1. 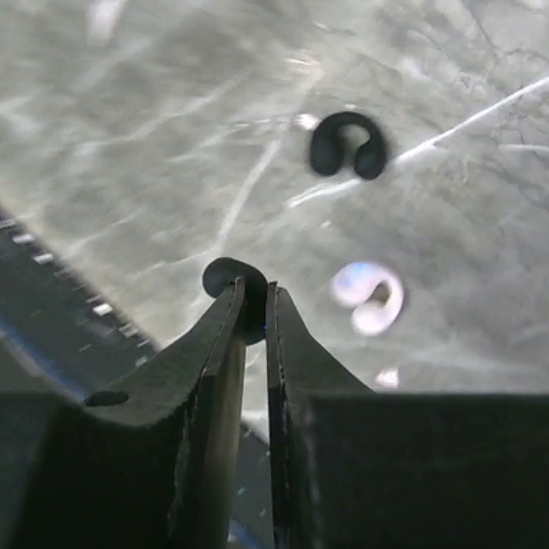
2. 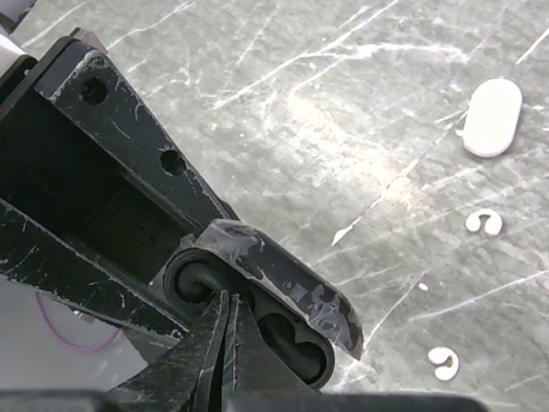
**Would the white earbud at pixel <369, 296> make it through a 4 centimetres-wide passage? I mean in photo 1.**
yes

